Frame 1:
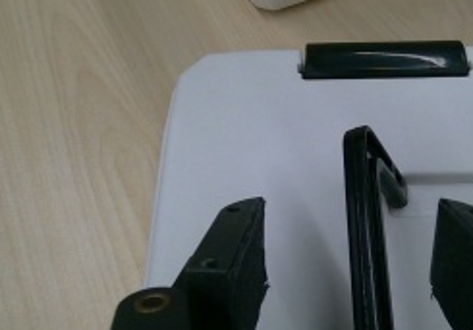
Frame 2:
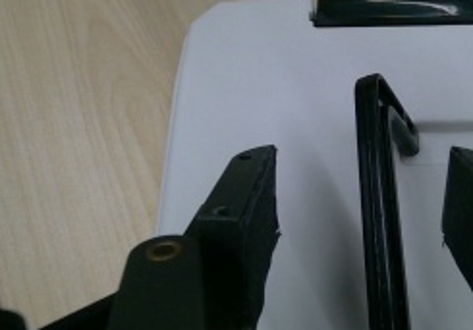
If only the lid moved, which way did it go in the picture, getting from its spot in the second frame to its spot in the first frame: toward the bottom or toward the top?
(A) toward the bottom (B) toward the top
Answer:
(A) toward the bottom
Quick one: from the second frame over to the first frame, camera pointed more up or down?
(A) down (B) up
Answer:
(B) up
